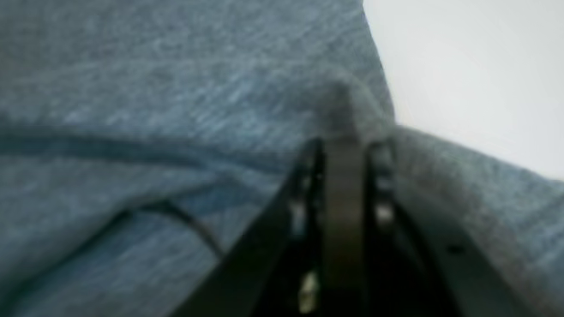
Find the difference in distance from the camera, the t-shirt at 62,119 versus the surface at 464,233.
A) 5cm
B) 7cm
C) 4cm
B) 7cm

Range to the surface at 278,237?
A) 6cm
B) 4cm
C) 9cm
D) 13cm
C) 9cm

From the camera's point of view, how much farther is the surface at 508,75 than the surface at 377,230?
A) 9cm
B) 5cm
B) 5cm

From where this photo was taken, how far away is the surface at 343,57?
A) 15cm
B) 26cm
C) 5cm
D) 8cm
A) 15cm

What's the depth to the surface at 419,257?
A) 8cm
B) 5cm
A) 8cm

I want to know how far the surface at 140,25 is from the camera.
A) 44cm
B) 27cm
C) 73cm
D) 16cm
D) 16cm

